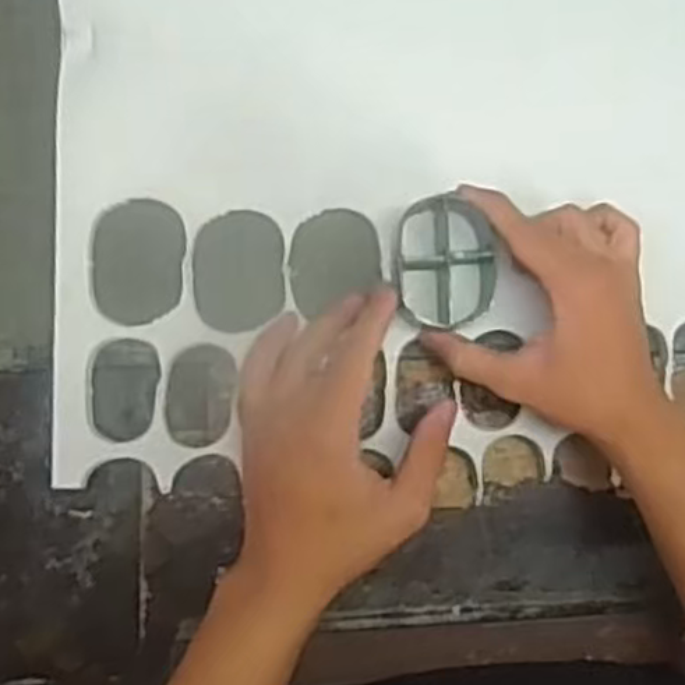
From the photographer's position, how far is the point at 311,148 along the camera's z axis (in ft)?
1.932

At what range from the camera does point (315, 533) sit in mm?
503

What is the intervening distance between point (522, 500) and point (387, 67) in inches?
10.57

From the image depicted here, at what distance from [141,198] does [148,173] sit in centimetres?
1.5

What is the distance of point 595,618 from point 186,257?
30.2 cm

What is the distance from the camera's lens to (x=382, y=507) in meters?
0.510

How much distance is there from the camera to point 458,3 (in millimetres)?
605

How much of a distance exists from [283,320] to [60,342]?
0.116 meters

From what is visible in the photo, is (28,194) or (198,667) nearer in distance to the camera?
(198,667)

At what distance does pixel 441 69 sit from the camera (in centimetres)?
61.0

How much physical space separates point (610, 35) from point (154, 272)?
325mm

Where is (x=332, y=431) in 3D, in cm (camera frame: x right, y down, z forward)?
(-0.4, 4.3, 50.6)

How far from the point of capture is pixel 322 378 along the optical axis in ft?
1.687

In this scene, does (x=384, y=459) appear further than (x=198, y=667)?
Yes

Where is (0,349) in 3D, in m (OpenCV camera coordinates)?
(-0.180, 0.002, 0.559)

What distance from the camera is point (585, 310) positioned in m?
0.503

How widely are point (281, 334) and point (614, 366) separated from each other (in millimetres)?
177

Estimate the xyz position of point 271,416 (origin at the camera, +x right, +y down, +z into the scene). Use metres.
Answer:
(-0.035, 0.036, 0.516)

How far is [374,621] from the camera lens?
56.8 cm

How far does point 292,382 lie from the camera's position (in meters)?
0.521
